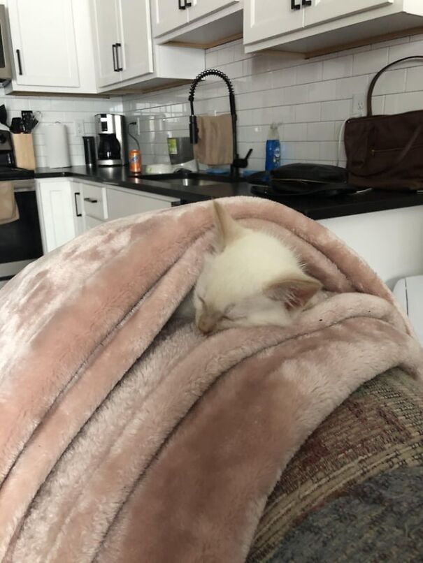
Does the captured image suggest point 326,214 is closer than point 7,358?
No

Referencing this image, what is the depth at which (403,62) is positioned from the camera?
1641 millimetres

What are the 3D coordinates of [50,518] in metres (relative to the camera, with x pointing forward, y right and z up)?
(0.52, -0.19, -0.28)

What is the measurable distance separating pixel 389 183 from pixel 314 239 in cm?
99

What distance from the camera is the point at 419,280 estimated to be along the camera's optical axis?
56.3 inches

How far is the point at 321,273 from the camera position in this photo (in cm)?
75

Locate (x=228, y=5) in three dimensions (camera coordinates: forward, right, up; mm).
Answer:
(1907, 75, 1181)

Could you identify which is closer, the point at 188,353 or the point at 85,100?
the point at 188,353

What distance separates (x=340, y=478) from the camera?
1.50 ft

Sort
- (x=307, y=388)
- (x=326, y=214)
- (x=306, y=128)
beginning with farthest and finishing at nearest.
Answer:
(x=306, y=128)
(x=326, y=214)
(x=307, y=388)

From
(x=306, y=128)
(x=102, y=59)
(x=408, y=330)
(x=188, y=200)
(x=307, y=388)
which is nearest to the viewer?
(x=307, y=388)

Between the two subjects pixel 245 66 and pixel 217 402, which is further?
pixel 245 66

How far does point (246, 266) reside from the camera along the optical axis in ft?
2.48

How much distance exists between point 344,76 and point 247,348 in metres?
1.69

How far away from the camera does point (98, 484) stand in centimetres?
50

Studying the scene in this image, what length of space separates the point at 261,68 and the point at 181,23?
456mm

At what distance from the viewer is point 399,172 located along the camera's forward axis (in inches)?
61.0

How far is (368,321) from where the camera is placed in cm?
65

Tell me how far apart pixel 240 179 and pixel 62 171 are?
1.37 m

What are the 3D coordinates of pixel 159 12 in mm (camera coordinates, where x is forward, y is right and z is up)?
(2379, -280, 1439)

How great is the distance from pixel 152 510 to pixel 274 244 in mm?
460

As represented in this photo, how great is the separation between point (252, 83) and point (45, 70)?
1636 millimetres

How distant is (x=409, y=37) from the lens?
5.25ft
